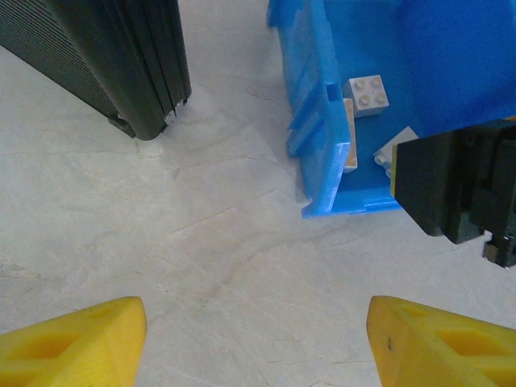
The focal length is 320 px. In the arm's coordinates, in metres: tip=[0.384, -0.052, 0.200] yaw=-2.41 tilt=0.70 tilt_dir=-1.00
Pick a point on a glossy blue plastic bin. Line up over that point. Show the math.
Glossy blue plastic bin: at (443, 54)
Spot straight below the gripper: (226, 286)
Error right in the image: about 0.184 m
Error up in the image: about 0.193 m
Image right, in the arm's axes = (cos(yaw), sin(yaw)) = (cos(-2.41), sin(-2.41)) = (-0.744, -0.668)
Image up, in the arm's axes = (-sin(yaw), cos(yaw)) = (0.668, -0.744)
Move = error right * image right + error up * image up = 0.184 * (-0.744, -0.668) + 0.193 * (0.668, -0.744) = (-0.008, -0.267) m
New position = tip + move = (0.384, -0.052) + (-0.008, -0.267) = (0.376, -0.319) m
Length of the move = sqrt((-0.008)^2 + (-0.267)^2) = 0.267 m
Lined up to begin with (within 0.02 m)? 0.267 >= 0.02, so no
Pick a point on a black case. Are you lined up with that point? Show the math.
Black case: at (114, 52)
Spot straight below the gripper: (226, 286)
Error right in the image: about -0.061 m
Error up in the image: about 0.116 m
Image right, in the arm's axes = (cos(yaw), sin(yaw)) = (cos(-2.41), sin(-2.41)) = (-0.744, -0.668)
Image up, in the arm's axes = (-sin(yaw), cos(yaw)) = (0.668, -0.744)
Move = error right * image right + error up * image up = -0.061 * (-0.744, -0.668) + 0.116 * (0.668, -0.744) = (0.123, -0.046) m
New position = tip + move = (0.384, -0.052) + (0.123, -0.046) = (0.507, -0.098) m
Length of the move = sqrt(0.123^2 + (-0.046)^2) = 0.131 m
Lined up (within 0.02 m)? 0.131 >= 0.02, so no
